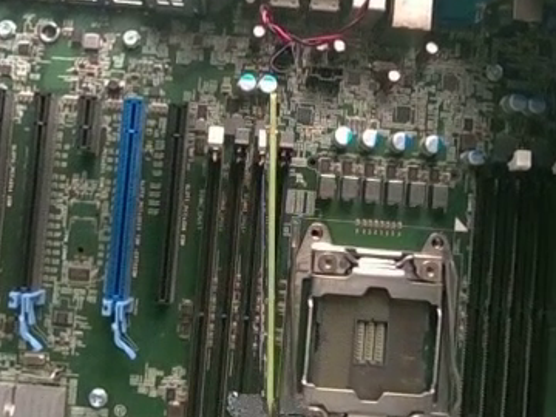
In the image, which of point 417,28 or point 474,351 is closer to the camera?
point 417,28

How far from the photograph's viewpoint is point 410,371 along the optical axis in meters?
0.286

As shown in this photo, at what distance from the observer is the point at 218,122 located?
0.282 metres

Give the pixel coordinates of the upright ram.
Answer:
[271, 267]

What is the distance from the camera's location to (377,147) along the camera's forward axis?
287mm

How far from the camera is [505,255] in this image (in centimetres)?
29.0

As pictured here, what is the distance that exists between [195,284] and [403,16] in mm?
150

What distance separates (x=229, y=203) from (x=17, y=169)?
10.0 centimetres

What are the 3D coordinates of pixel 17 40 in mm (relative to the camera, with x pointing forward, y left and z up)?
(275, 122, 79)

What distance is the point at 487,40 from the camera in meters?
0.292

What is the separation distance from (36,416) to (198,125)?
0.150 metres

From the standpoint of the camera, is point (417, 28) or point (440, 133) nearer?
point (417, 28)

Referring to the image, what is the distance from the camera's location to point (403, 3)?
0.848 ft

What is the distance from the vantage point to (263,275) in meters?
0.281

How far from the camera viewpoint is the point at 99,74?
278 mm

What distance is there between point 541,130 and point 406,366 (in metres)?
0.128

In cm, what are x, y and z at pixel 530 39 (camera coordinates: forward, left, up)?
(29.4, -12.1, 8.1)
